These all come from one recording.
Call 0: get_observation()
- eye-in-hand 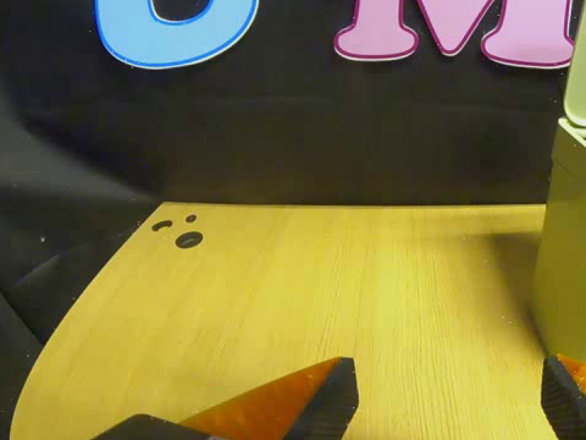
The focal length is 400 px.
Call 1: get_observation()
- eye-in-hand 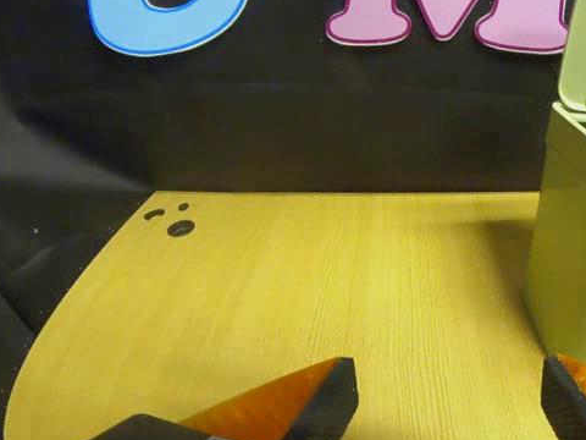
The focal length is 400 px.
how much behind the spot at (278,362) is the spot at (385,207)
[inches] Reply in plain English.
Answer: Just about 9.1 inches.
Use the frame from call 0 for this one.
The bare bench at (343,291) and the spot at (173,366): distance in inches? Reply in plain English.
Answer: 9.9 inches
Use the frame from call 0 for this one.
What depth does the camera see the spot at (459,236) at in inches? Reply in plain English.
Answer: I'd estimate 22.5 inches.
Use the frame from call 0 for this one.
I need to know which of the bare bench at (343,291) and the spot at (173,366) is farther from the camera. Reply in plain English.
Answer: I'd go with the bare bench at (343,291).
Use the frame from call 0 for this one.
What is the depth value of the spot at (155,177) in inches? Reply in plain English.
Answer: 28.6 inches from the camera.
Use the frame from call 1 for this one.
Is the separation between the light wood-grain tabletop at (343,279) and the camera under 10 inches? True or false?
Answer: false
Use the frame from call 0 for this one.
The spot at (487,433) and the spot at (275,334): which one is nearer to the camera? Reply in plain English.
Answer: The spot at (487,433).
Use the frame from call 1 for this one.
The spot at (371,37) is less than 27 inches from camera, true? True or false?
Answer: true
